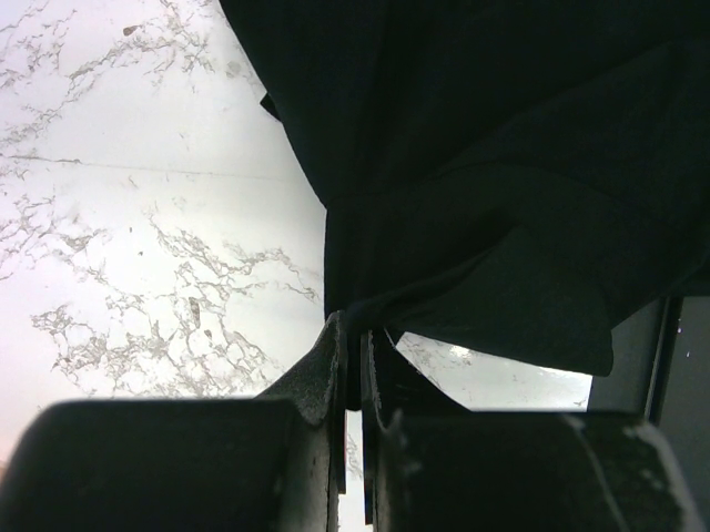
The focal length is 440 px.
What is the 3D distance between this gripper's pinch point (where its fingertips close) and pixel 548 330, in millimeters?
146

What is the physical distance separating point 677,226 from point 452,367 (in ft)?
0.53

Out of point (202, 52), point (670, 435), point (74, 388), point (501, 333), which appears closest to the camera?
point (501, 333)

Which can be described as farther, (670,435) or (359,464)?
(670,435)

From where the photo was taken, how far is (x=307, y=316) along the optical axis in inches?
12.96

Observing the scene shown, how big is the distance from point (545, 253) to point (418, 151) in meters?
0.10

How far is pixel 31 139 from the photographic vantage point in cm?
39.6

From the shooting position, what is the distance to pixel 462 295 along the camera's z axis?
0.24 m

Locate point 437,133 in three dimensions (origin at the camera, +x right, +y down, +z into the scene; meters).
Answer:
(0.049, -0.087, 0.279)

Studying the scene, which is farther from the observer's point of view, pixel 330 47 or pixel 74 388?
pixel 74 388

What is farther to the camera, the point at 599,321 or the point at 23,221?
the point at 23,221

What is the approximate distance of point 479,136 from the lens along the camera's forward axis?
27.1 centimetres

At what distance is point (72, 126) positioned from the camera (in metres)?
0.38

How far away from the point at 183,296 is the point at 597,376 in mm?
309

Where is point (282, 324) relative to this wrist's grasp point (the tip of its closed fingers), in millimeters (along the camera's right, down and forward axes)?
(-59, 25, 187)

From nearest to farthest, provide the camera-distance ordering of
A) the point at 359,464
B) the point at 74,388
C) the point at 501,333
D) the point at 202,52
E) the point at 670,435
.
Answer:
the point at 359,464, the point at 501,333, the point at 670,435, the point at 202,52, the point at 74,388

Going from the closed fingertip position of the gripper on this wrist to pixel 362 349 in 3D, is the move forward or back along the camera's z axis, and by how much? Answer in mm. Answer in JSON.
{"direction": "back", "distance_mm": 41}

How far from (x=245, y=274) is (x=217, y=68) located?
0.16 metres

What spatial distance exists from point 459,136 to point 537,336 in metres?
0.13

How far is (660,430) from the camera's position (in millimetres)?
266

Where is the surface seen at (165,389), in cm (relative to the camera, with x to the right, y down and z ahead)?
(-16.8, 10.5, 37.2)

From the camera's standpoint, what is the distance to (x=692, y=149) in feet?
0.79

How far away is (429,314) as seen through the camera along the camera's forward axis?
0.776ft

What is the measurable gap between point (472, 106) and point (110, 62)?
0.31 meters

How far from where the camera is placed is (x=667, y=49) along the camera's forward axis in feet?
0.80

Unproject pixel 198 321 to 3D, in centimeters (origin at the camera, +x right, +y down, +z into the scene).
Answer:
(-13.5, 4.5, 35.8)

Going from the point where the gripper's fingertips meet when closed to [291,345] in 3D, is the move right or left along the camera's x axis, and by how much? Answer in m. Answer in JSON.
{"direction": "left", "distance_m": 0.052}
